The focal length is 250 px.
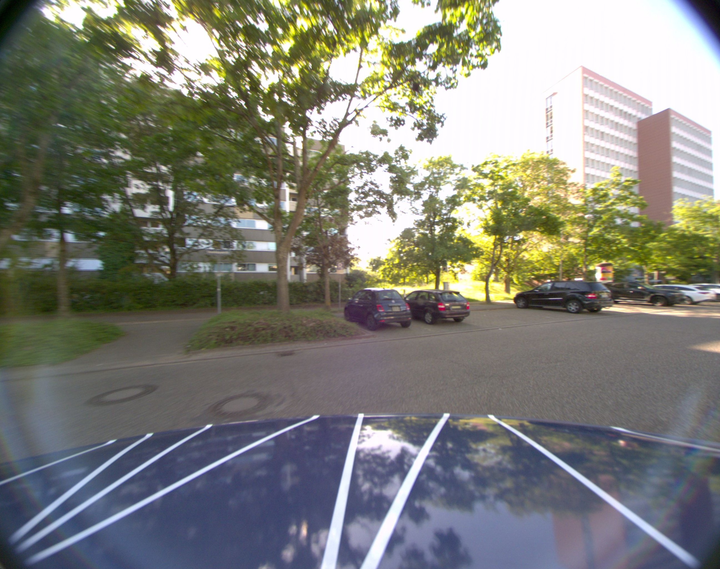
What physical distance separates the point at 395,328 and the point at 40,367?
940cm

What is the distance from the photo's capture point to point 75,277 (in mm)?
14044

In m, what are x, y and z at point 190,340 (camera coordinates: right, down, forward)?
(-5.48, 1.71, 8.10)

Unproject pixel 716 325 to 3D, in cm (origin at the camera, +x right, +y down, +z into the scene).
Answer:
(1386, 149, 987)

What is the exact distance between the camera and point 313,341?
24.5ft

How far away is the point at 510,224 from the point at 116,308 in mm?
24909

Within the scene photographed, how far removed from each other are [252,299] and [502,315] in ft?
48.2

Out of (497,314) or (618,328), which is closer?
(618,328)

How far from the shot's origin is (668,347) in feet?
21.6

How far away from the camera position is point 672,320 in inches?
459

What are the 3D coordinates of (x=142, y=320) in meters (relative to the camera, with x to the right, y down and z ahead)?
(-10.69, 1.61, 12.34)

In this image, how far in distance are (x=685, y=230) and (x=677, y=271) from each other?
23.8m

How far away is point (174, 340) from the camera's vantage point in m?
8.10

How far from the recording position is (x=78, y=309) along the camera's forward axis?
510 inches

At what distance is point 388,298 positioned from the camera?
925 centimetres

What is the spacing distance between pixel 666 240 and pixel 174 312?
133 ft

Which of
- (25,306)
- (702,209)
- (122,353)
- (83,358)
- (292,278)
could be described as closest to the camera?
(83,358)

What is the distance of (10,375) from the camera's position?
505cm

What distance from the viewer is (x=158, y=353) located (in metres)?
6.68

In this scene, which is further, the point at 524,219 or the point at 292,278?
the point at 292,278

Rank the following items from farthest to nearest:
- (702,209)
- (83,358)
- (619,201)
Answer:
(702,209) → (619,201) → (83,358)

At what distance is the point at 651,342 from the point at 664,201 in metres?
79.3

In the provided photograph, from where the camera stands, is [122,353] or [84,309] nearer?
[122,353]
